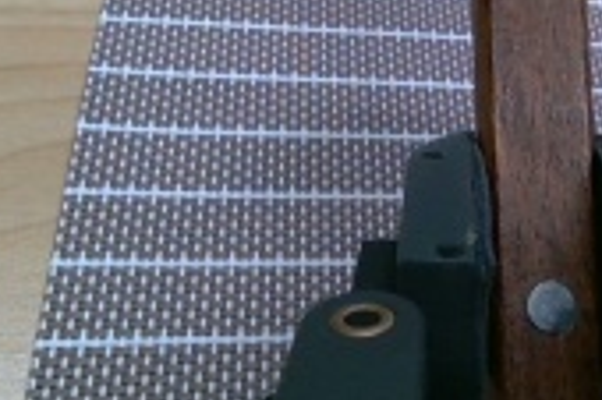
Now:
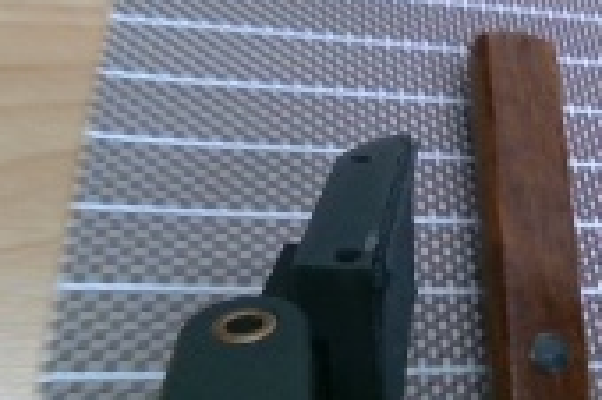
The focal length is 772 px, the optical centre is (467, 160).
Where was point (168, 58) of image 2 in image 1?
[155, 54]
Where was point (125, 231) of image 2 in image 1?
[114, 213]
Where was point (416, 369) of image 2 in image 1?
hidden
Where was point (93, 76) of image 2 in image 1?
[86, 72]
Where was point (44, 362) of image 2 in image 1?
[39, 331]
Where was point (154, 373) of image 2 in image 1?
[136, 339]
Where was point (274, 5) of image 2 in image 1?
[255, 0]
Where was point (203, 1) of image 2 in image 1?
[189, 0]
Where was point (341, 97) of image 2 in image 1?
[317, 84]
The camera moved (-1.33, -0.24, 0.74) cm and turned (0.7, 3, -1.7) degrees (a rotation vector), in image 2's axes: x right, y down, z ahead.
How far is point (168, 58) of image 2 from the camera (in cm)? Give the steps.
Same point in image 1: (155, 54)
Lens distortion: small
With the camera's turn undone = (155, 54) rotated by (-0.7, -3, 1.7) degrees = (111, 51)
Shift in x = 111 - 168 = -57 px
Pixels from centre = 111 - 467 = -356 px
Depth = (focal length * move right - pixels from centre * move ahead) / shift = (772 * (-1.33) - (-356) * 0.74) / (-57) = (-1026.76 - (-263.44)) / (-57) = -763.32 / (-57) = 13.4 cm
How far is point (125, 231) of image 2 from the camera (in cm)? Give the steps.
Same point in image 1: (114, 213)
Lens distortion: small
With the camera's turn undone = (114, 213) rotated by (-0.7, -3, 1.7) degrees = (62, 213)
Shift in x = 62 - 125 = -63 px
Pixels from centre = 62 - 467 = -405 px
Depth = (focal length * move right - pixels from centre * move ahead) / shift = (772 * (-1.33) - (-405) * 0.74) / (-63) = (-1026.76 - (-299.7)) / (-63) = -727.06 / (-63) = 11.5 cm
